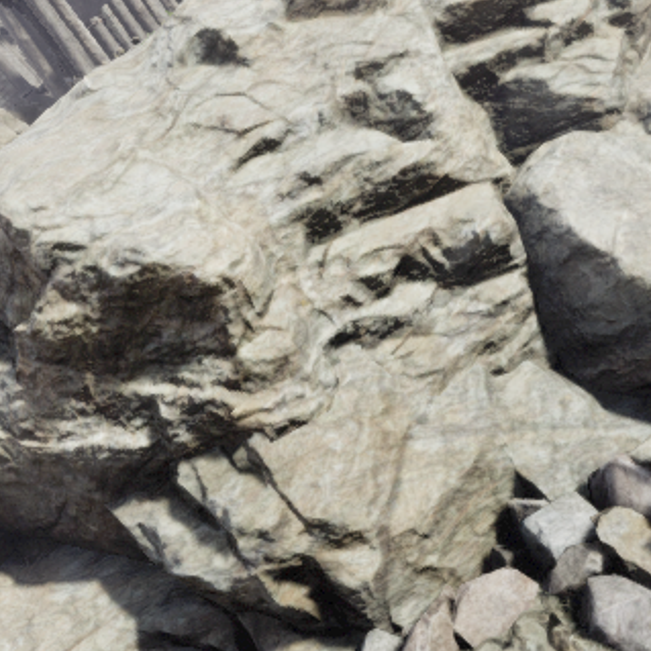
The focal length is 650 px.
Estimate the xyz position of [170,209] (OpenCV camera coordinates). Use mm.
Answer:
(-1432, -1021, 6270)

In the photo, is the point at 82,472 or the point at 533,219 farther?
the point at 533,219

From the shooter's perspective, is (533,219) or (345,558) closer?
(345,558)

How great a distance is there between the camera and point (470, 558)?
6.32 meters

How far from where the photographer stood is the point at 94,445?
22.2ft

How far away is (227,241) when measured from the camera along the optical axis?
20.3 feet

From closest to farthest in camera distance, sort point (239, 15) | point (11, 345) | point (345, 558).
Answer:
point (345, 558), point (11, 345), point (239, 15)

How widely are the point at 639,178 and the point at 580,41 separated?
2055 mm

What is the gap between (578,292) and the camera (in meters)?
7.09

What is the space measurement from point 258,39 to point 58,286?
372 centimetres

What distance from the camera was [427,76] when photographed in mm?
7591

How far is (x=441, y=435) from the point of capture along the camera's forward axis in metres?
6.50

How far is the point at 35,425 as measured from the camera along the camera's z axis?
689cm

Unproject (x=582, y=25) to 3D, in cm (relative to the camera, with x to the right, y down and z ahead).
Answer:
(301, -341, 833)

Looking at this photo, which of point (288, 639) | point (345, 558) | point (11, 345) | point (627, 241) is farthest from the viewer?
point (11, 345)

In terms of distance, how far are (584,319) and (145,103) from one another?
213 inches

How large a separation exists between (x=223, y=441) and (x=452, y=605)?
271 cm

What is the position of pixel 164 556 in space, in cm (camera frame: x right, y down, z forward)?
(-172, 248, 665)

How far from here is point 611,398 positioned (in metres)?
7.11

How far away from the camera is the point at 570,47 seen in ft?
27.4

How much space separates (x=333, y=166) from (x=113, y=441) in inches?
143

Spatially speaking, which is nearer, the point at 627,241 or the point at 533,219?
the point at 627,241

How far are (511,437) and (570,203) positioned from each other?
258cm
